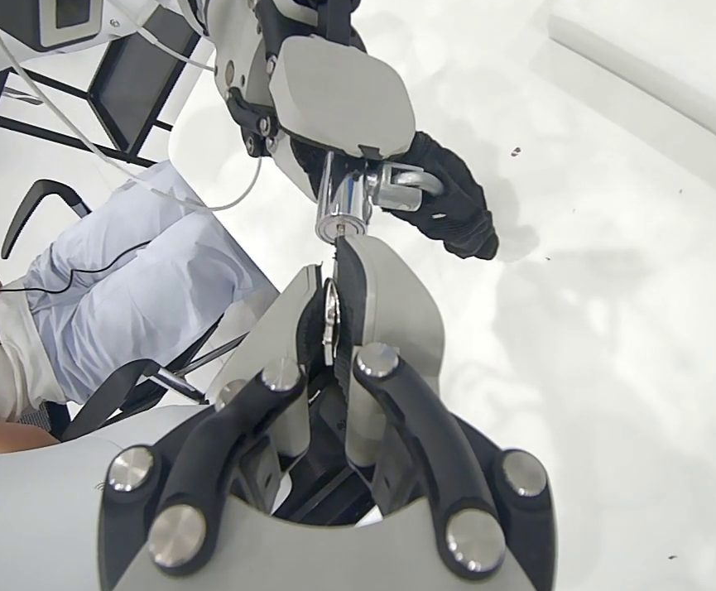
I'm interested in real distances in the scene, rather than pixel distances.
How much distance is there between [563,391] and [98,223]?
86.6 cm

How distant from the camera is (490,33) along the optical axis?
0.381 meters

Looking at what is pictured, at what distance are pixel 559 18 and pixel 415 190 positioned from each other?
0.300 m

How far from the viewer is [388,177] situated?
0.149m

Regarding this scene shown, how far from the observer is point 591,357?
0.353 m

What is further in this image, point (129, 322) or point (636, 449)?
point (129, 322)

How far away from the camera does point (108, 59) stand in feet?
3.453

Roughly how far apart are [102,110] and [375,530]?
1.384 m

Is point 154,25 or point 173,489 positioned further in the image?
point 154,25

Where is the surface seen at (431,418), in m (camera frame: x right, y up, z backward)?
(0.014, -0.023, -0.078)

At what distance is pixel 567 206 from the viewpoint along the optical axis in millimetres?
358

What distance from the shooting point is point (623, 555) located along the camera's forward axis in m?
0.341

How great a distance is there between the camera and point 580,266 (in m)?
0.355

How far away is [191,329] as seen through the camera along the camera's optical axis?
0.766 metres

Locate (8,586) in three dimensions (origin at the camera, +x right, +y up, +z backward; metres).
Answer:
(-0.209, -0.176, -0.220)

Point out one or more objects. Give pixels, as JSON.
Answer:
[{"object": "keyhole", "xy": [339, 226]}]

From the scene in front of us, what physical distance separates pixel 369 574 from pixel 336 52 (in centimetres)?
16.0
